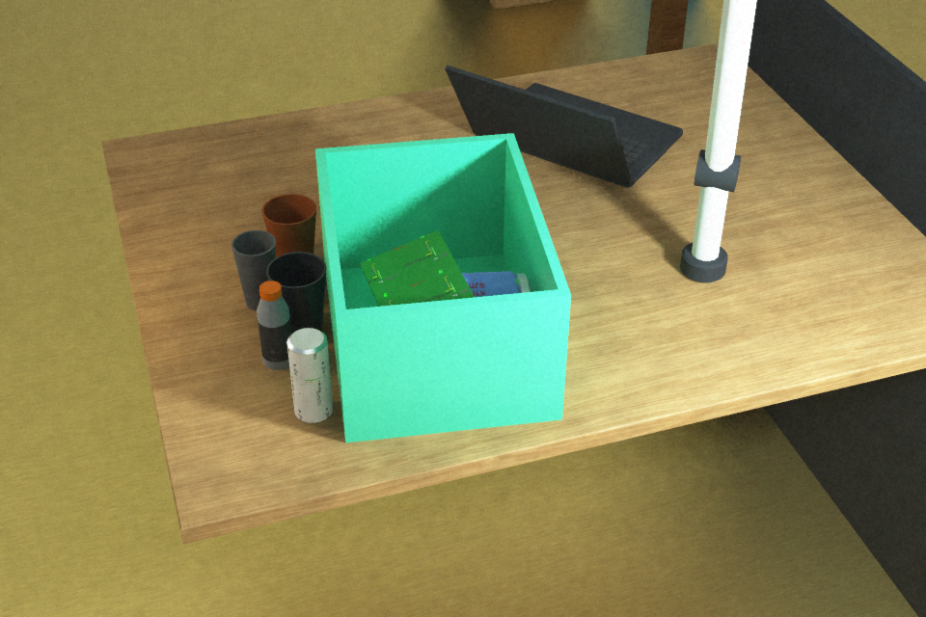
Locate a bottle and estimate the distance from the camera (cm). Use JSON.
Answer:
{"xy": [273, 326], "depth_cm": 179.5}

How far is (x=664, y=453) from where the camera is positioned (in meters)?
2.679

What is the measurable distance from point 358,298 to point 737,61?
0.666m

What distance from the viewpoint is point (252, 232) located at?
1.923m

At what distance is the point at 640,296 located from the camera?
1983 mm

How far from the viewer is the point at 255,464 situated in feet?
5.581

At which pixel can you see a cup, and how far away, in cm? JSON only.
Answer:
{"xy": [291, 223], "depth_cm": 203.9}

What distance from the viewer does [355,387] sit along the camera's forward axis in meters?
1.672

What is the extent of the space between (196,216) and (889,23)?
289.5cm

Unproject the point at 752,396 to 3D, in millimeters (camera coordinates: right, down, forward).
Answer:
(410, 125, 1810)

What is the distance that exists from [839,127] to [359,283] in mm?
930

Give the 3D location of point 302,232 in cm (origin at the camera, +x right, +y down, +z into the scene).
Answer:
(-24.8, -11.7, 197.0)

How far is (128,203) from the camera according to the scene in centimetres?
217.6

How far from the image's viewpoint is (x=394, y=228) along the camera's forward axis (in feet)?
6.553

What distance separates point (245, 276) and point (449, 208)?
13.06 inches

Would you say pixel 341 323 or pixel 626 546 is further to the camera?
pixel 626 546

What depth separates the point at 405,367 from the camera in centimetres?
166.4

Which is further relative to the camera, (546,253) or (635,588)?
(635,588)

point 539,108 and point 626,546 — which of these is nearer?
point 539,108
